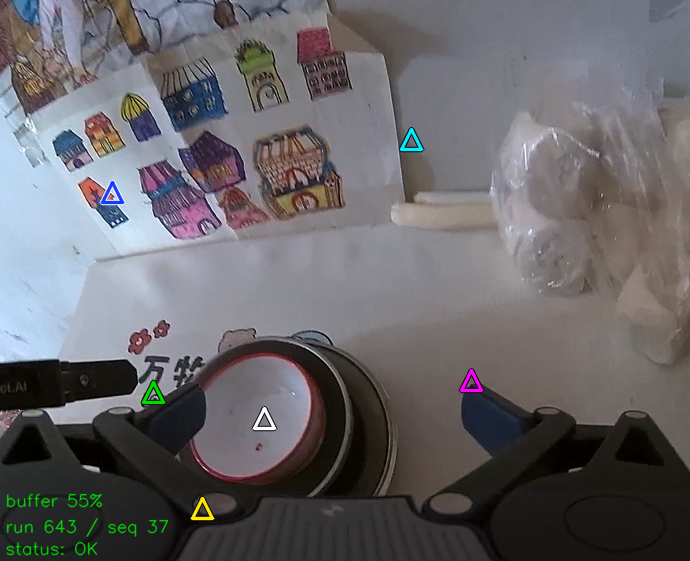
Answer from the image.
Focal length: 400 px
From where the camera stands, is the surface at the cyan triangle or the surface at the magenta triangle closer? surface at the magenta triangle
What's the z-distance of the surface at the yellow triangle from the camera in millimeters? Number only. 52
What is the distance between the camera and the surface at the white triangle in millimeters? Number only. 240
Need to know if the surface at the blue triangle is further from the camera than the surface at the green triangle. Yes
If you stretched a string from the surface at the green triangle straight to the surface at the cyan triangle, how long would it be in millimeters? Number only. 346
